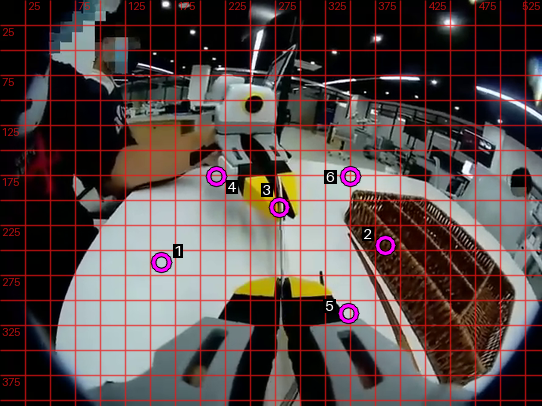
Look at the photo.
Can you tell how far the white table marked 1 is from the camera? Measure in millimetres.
Somewhere near 155 mm.

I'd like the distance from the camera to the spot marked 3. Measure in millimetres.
Somewhere near 166 mm.

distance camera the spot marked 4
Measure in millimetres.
Estimated at 360 mm.

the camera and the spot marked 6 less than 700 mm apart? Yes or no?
Yes.

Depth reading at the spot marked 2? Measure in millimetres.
187 mm, roughly.

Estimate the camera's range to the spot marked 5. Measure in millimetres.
143 mm.

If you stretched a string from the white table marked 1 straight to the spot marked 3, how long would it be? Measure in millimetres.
~144 mm

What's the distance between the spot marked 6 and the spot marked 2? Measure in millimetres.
Roughly 346 mm.

